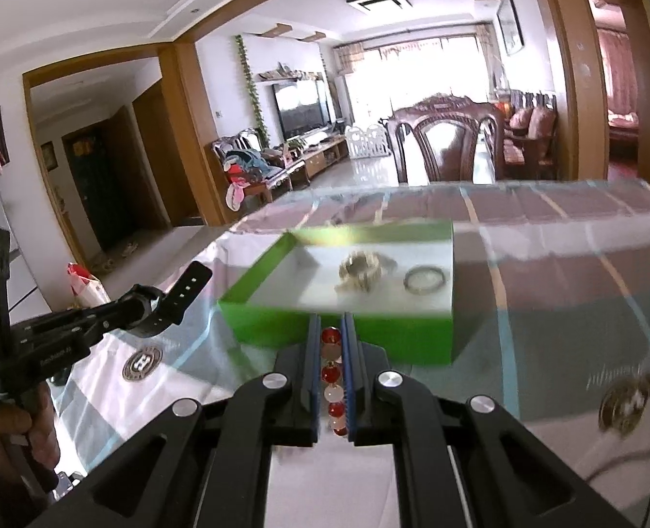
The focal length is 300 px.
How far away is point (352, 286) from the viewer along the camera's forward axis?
43.5 centimetres

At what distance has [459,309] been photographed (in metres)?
0.345

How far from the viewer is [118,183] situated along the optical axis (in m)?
3.879

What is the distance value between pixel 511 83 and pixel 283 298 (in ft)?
16.938

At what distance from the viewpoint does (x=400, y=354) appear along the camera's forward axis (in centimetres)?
29.1

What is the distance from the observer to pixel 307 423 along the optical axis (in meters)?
0.068

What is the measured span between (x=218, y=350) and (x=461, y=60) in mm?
6065

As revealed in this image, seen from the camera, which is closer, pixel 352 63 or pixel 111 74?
pixel 111 74

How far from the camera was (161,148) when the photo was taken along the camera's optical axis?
3.353m

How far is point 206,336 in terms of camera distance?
41.9 cm

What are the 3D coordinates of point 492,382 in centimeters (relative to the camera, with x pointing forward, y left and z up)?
(24.4, -16.4, -12.0)

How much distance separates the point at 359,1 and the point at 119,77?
3418mm

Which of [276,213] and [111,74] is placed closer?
[276,213]

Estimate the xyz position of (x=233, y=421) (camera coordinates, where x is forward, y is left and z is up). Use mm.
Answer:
(63, 22, -38)

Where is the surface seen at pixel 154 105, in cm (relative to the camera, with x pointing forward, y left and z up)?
(302.3, 225.2, 202.2)

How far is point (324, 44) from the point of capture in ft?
15.690

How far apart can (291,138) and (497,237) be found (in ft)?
13.747

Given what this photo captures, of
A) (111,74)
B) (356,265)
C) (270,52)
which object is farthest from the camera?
(270,52)

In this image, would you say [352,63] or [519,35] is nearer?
[519,35]

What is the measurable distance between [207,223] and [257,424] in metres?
3.771

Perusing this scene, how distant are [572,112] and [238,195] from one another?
10.748ft

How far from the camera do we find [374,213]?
669mm

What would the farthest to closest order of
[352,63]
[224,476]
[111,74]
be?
1. [352,63]
2. [111,74]
3. [224,476]
